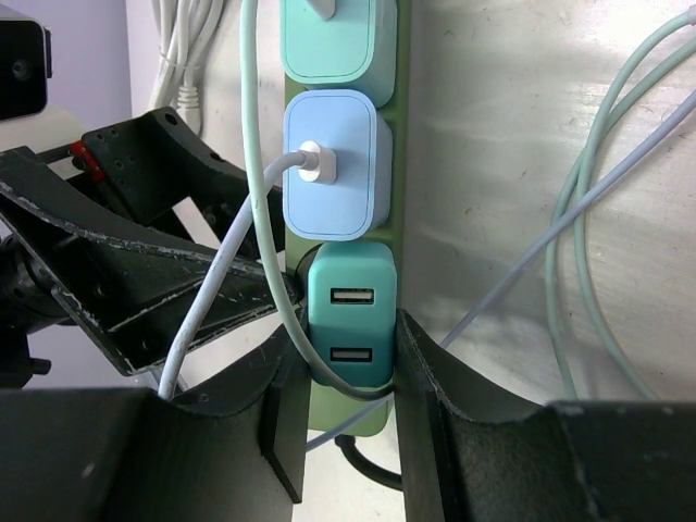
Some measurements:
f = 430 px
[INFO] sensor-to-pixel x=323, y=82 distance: 12.5 cm
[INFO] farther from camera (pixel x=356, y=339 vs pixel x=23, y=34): pixel x=23, y=34
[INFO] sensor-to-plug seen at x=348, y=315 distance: 12.9 cm
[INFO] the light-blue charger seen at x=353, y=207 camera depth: 12.8 cm
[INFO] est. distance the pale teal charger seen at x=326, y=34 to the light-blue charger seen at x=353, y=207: 5.1 cm
